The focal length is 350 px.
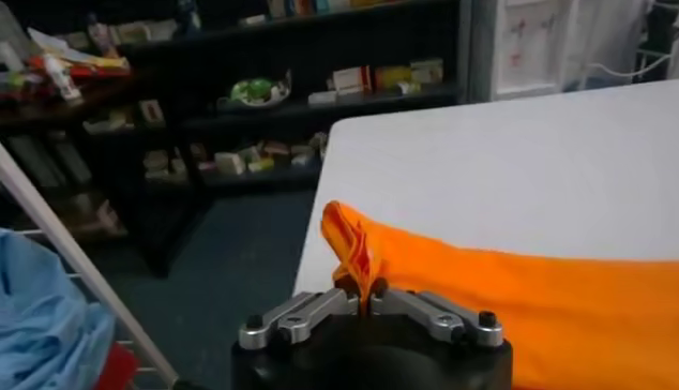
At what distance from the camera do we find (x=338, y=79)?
172.4 centimetres

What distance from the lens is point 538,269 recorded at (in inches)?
10.77

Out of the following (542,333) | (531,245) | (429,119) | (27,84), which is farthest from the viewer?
(27,84)

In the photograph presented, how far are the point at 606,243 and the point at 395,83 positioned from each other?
1.540 metres

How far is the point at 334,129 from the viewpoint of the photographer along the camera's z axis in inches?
23.11

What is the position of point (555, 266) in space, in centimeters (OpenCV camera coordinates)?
(17.2, 5.6, 27.5)

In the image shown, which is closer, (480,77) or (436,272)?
(436,272)

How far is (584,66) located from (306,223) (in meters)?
1.459

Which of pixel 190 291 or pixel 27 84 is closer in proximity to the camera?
pixel 27 84

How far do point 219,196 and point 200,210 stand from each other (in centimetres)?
15.0

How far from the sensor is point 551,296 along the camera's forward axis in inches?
10.30

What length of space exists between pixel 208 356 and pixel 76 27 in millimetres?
1765

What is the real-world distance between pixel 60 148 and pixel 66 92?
1.102m

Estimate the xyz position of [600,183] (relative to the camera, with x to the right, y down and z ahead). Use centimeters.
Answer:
(27.2, -1.2, 36.1)

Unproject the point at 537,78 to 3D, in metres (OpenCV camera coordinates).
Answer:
(0.826, -0.485, 1.456)

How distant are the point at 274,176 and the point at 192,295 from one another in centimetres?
74.4

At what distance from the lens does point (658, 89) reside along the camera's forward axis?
20.08 inches

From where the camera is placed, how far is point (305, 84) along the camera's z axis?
185.2 cm

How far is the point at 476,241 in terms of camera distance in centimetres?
32.5

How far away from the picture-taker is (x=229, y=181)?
6.495ft

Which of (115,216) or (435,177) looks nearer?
(435,177)

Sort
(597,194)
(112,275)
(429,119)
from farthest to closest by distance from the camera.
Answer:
(112,275) → (429,119) → (597,194)

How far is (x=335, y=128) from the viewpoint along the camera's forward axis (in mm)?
591
